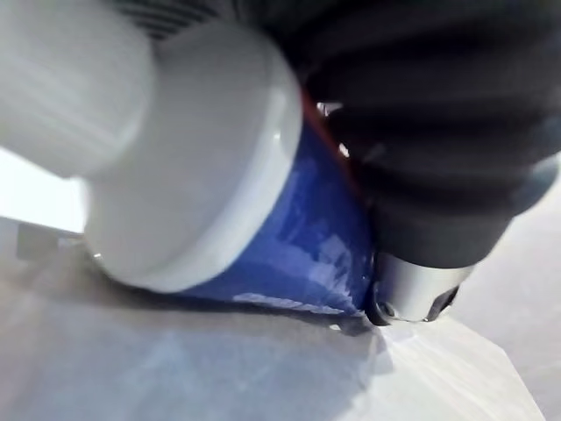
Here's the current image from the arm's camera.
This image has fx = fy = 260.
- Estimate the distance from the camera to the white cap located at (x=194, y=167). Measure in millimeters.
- ~59 mm
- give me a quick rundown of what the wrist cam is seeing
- It's a blurry close-up of a bottle or tube lying tilted on a pale, shiny surface. A dark ribbed part with a silvery metal end is right up against it. The background is mostly washed-out white and grey.
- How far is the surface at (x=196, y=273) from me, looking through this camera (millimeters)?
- ~61 mm
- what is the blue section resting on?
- It's lying on a pale greyish-white surface with a slight sheen.
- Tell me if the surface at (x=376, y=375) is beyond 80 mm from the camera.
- Yes
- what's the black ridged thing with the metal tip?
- Can't say for sure, but it looks like a black ribbed part, maybe a gripper finger or bellows, with a silvery metal end.
